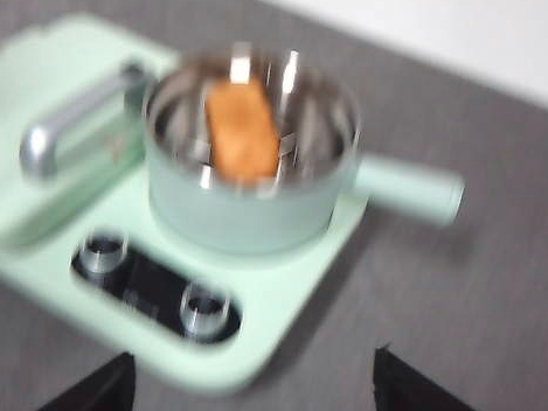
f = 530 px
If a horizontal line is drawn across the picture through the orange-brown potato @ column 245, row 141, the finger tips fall below it.
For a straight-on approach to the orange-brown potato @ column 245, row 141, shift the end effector 0.6 centimeters left and 0.5 centimeters up.
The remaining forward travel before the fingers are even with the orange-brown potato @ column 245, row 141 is 26.3 centimeters.
